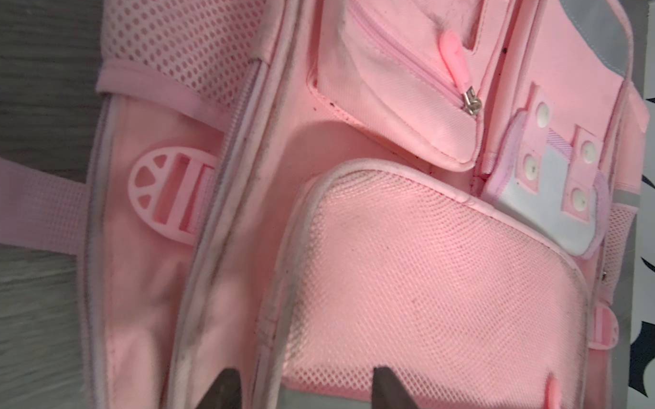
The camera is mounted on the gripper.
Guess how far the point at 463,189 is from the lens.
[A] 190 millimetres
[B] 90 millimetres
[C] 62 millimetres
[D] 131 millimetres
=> A
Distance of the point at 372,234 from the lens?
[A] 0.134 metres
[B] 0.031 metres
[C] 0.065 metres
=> A
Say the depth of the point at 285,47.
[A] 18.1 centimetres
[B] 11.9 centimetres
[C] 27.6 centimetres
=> B
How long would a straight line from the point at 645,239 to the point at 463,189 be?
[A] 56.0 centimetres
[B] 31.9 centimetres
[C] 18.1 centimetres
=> A
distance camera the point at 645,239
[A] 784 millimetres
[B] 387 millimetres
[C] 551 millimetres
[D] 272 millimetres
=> C
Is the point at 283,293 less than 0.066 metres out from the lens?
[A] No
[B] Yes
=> A
